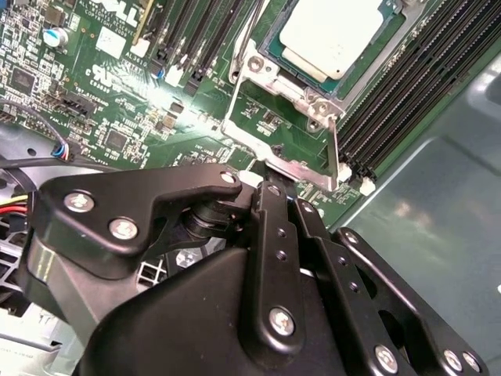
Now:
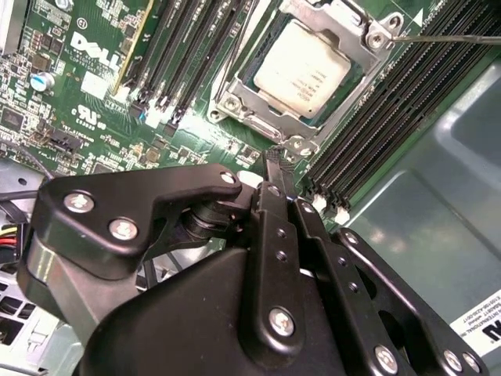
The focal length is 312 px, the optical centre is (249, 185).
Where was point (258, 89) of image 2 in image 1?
[284, 47]
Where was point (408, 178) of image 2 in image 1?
[438, 145]
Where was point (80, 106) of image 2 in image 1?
[94, 66]
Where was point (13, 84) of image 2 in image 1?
[24, 40]
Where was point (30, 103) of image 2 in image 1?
[42, 62]
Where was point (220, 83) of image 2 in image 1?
[242, 41]
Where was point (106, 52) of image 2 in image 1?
[123, 5]
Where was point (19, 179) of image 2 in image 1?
[29, 150]
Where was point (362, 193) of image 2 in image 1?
[387, 164]
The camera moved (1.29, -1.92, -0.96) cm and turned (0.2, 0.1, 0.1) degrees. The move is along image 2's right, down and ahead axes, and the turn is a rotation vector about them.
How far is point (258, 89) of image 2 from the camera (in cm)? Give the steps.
In image 1: (284, 47)
Lens distortion: small
Corrected for the turn = (284, 47) rotated by (-0.2, -0.1, -0.1) degrees = (283, 48)
Disparity in y = 48 − 89 = -41 px
Pixels from centre = 48 − 185 = -137 px
Depth = (focal length × move down − pixels from centre × move ahead) / disparity = (312 × (-1.92) − (-137) × (-0.96)) / (-41) = (-599.04 − 131.52) / (-41) = -730.56 / (-41) = 17.8 cm
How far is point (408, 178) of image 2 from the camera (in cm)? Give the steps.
In image 1: (438, 145)
Lens distortion: small
Corrected for the turn = (438, 145) rotated by (-0.2, -0.1, -0.1) degrees = (437, 146)
Disparity in y = 146 − 178 = -32 px
Pixels from centre = 146 − 185 = -39 px
Depth = (focal length × move down − pixels from centre × move ahead) / disparity = (312 × (-1.92) − (-39) × (-0.96)) / (-32) = (-599.04 − 37.44) / (-32) = -636.48 / (-32) = 19.9 cm
